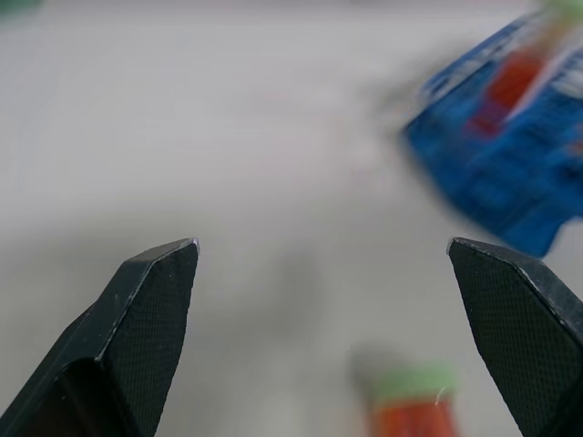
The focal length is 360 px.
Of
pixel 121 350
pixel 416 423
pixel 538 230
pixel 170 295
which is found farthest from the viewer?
pixel 538 230

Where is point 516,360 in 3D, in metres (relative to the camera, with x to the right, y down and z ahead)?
(0.045, 0.028, 0.072)

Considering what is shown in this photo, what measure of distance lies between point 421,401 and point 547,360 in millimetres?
93

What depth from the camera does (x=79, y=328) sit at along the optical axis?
0.060 meters

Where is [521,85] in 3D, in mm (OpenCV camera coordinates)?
(149, -87, 231)

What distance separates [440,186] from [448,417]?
15.6cm

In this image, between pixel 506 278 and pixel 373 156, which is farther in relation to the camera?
pixel 373 156

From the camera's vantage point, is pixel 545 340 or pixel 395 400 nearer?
pixel 545 340

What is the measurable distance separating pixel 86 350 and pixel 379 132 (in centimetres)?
26.9

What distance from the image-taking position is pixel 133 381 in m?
0.063

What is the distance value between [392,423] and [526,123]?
0.218m

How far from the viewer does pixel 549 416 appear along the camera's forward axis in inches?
2.46

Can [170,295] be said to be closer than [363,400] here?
Yes

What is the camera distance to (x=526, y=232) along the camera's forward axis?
22.0cm

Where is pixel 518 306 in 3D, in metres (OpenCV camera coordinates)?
(0.045, 0.017, 0.071)

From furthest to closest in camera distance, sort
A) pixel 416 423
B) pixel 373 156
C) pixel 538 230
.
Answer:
pixel 373 156, pixel 538 230, pixel 416 423

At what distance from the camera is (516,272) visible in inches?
2.81

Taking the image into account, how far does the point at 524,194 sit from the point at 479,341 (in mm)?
167

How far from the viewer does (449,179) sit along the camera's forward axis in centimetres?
24.5

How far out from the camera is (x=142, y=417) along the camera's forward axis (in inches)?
2.56

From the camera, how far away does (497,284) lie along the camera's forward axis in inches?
3.07

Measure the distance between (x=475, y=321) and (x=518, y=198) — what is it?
165 millimetres

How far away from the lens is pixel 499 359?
0.255ft
